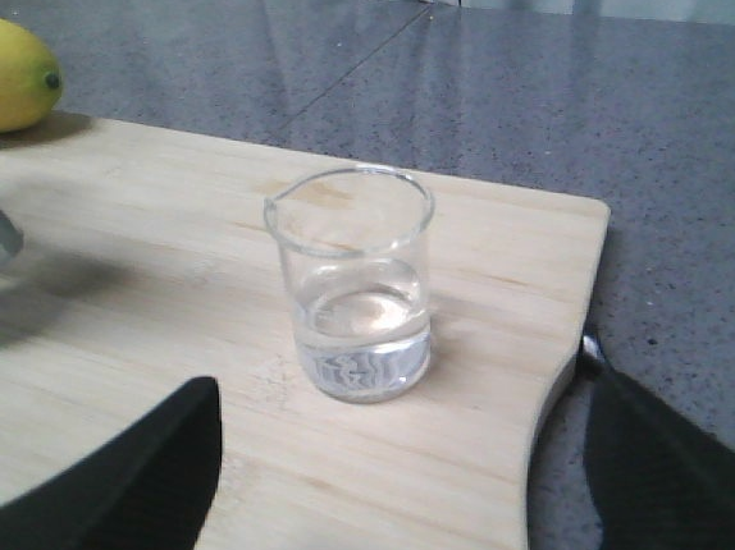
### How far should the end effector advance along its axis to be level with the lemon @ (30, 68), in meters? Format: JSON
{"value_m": 0.254}

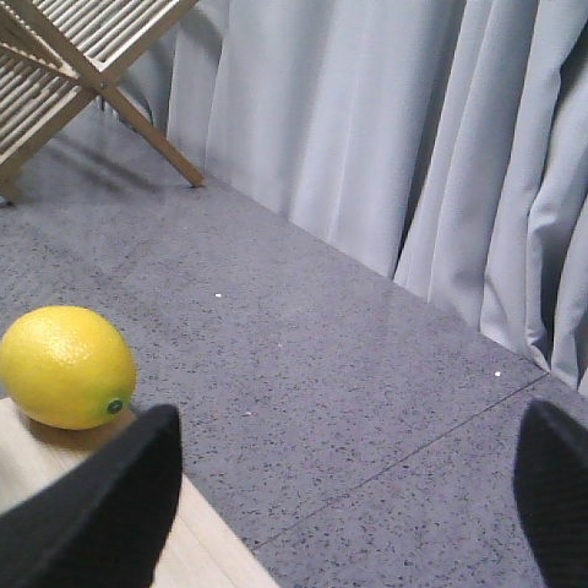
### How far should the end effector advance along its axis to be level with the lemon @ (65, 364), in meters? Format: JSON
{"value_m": 0.188}

